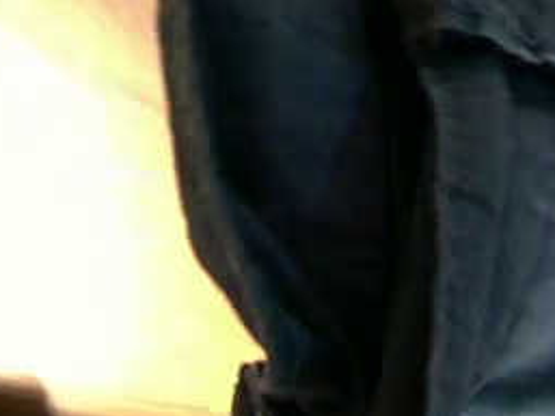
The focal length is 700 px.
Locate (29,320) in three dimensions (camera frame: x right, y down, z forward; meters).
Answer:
(-0.077, 0.035, 0.235)

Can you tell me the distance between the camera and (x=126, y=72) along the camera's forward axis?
0.675 feet

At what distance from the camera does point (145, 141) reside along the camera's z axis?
217mm

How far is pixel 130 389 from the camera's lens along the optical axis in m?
0.262

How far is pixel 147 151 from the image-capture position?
219 millimetres

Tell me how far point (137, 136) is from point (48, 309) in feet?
0.211

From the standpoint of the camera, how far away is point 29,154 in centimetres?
20.8

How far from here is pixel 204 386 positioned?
10.80 inches

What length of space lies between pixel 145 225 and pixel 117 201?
1.3 centimetres

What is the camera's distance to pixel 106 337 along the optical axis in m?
0.248

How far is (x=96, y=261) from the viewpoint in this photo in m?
0.232

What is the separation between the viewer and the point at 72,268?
9.08 inches

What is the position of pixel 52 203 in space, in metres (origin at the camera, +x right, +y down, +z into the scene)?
(-0.064, -0.001, 0.218)

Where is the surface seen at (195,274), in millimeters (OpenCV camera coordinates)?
(-27, 23, 246)
